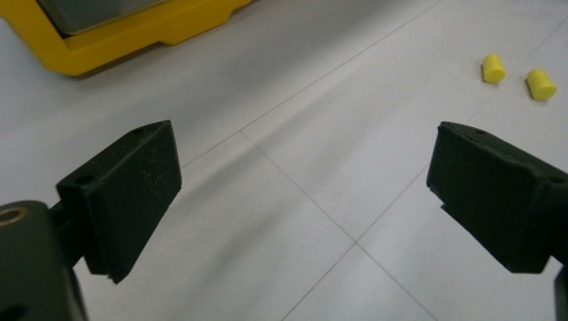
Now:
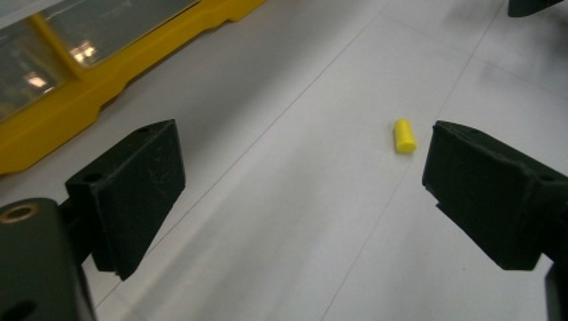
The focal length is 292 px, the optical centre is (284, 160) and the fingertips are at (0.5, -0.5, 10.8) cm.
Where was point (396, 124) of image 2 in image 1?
[485, 59]
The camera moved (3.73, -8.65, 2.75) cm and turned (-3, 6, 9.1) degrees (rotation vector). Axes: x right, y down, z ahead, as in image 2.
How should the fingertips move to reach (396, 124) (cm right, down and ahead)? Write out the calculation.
In image 1: (485, 59)
Lens distortion: small
Without the rotation = (485, 59) rotated by (3, -6, -9.1) degrees = (428, 21)
Shift in y = 21 − 124 = -103 px
Pixels from centre = 21 − 160 = -139 px
Depth = (focal length × move down − pixels from centre × move ahead) ÷ shift = (292 × (-8.65) − (-139) × 2.75) ÷ (-103) = (-2525.8 − (-382.25)) ÷ (-103) = -2143.55 ÷ (-103) = 20.8 cm
Right of the camera = (x − centre x) × depth ÷ focal length = (396 − 284) × 20.8 ÷ 292 = 8.0 cm
Down from the camera = (y − centre y) × depth ÷ focal length = (124 − 160) × 20.8 ÷ 292 = -2.6 cm
From the fingertips = (right, down, depth) − fingertips = (8.0, -2.6, 20.8) − (0.5, -0.5, 10.8) = (7.5, -2.1, 10.0) cm
Between the fingers? no
